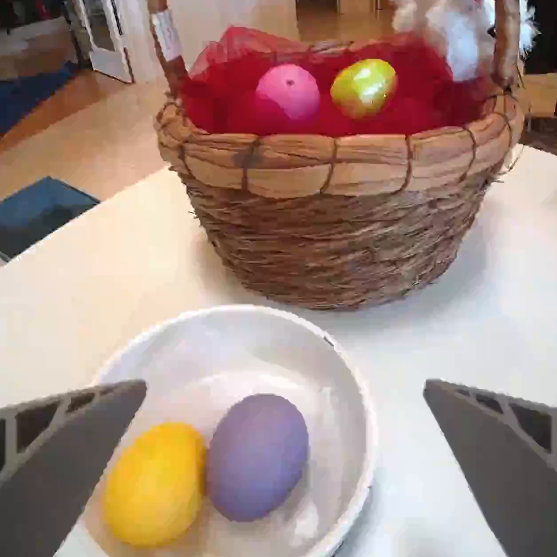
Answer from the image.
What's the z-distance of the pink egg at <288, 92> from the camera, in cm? 25
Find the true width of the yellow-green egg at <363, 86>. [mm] 41
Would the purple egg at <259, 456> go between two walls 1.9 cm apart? Nope.
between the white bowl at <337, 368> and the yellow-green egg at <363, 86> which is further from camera yellow-green egg
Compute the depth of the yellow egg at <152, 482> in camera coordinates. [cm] 17
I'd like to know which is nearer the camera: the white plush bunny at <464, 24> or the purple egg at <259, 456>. purple egg
